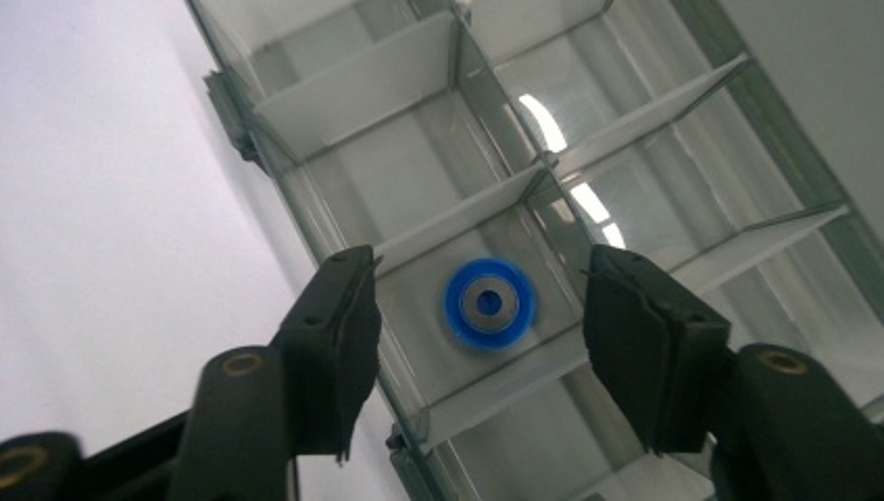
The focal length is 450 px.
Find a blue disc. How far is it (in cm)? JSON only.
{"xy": [488, 295], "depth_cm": 14.9}
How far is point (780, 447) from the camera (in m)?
0.049
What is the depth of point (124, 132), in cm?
16.2
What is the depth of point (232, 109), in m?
0.128
